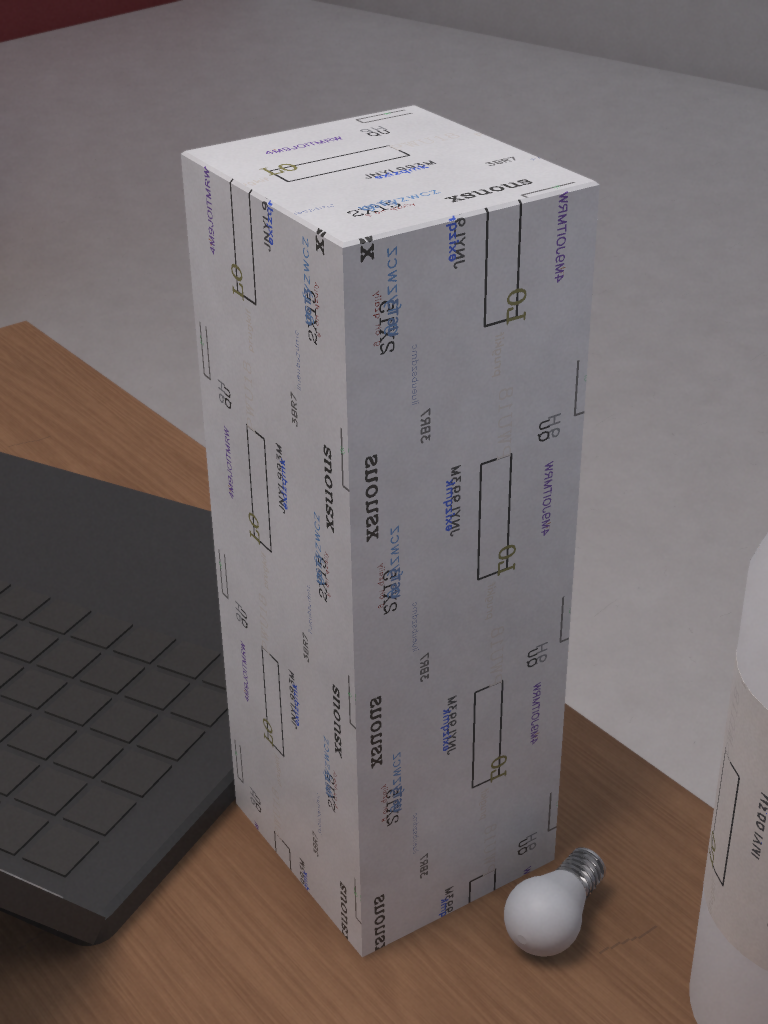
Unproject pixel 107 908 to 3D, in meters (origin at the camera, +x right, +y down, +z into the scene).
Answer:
(-0.079, 0.113, 0.419)

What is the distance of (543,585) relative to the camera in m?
0.389

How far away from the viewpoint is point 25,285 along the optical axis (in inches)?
101.94

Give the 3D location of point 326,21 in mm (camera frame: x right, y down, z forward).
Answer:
(-166, -1414, 4235)

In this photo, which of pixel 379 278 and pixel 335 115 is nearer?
pixel 379 278

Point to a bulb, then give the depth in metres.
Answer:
(553, 904), 0.407 metres

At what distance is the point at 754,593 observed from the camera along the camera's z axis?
1.075 ft

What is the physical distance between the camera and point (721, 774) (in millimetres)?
361

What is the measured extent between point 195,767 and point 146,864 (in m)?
0.043

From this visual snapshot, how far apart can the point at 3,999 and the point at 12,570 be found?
200mm

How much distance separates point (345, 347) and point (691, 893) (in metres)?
0.216

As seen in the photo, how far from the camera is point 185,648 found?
52.2cm

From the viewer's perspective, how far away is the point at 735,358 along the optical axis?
230.4 centimetres

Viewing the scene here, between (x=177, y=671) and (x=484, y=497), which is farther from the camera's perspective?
(x=177, y=671)

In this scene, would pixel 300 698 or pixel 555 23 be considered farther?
pixel 555 23

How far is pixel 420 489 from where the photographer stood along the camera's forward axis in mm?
349

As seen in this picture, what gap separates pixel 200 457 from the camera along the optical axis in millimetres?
666

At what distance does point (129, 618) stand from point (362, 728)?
18.8 centimetres
